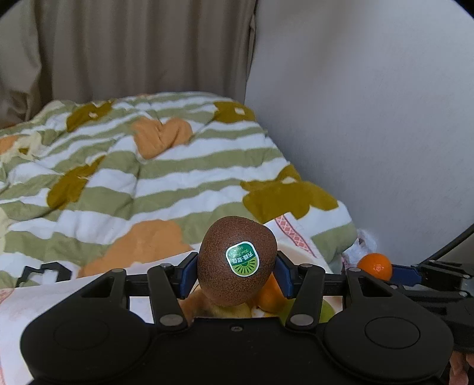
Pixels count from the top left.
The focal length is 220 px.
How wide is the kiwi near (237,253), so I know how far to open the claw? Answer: Approx. 1.8 inches.
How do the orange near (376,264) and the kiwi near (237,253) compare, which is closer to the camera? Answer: The kiwi.
